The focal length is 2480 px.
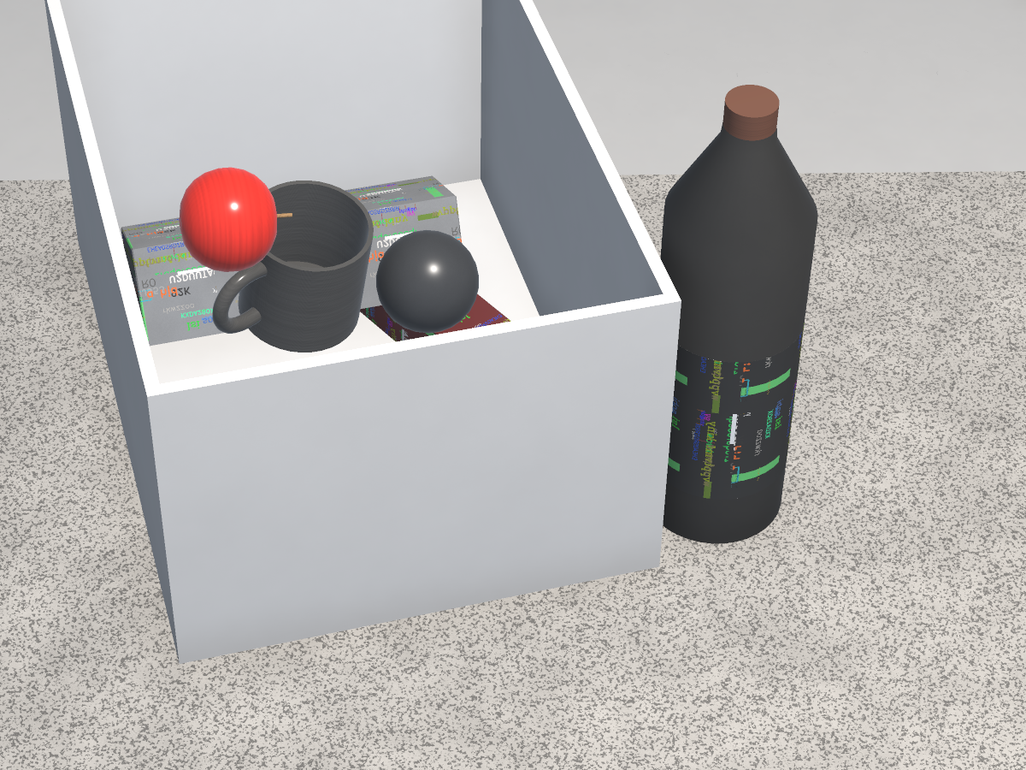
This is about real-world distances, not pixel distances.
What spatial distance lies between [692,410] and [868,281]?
30.5 centimetres

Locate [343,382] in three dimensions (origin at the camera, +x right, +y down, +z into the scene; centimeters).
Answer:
(-9.3, -0.2, 135.3)

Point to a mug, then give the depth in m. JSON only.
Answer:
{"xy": [300, 293], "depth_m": 1.539}

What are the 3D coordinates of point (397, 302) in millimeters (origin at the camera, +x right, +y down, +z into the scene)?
(-74, -53, 1586)

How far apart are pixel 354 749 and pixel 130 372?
0.828 ft

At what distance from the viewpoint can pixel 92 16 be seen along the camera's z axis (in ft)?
5.307

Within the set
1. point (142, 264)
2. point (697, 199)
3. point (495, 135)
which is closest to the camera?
point (697, 199)

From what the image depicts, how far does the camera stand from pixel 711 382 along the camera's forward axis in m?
1.456

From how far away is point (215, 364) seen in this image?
5.432 ft

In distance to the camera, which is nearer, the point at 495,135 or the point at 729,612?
the point at 729,612

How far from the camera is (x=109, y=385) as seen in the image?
1.646 m

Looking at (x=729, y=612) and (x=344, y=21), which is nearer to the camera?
(x=729, y=612)

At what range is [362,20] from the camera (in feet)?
5.508

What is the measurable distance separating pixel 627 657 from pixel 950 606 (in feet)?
0.669

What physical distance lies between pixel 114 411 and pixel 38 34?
1.500 metres

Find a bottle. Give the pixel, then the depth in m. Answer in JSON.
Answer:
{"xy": [736, 322], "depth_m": 1.421}

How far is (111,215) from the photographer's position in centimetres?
142.9

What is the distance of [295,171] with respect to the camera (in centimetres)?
175.1

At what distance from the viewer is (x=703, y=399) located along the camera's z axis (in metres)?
1.467
